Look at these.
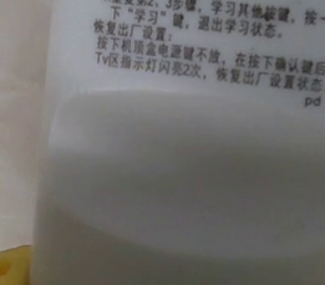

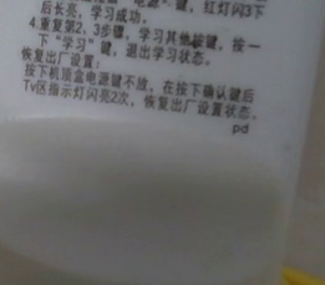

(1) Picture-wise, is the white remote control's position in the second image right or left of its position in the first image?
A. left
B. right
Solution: A.
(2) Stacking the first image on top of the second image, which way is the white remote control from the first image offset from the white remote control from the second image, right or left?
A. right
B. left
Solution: A.
